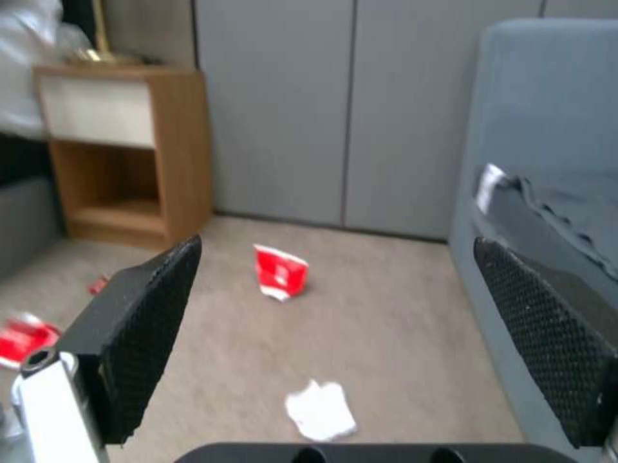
What's the distance to point <577, 229> from the camera position in m? Answer in JSON.
=> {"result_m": 0.489}
Give the 3D distance separating point <36, 159> and point <250, 197>. (in m) Answer in JSON.
=> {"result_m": 0.714}
Please tell me the depth of point <250, 197> as seen from the camera. (in m) Answer in JSON.
=> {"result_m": 1.362}
So which is further, point <36, 159> or point <134, 168>? Answer in JSON.
=> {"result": "point <134, 168>"}
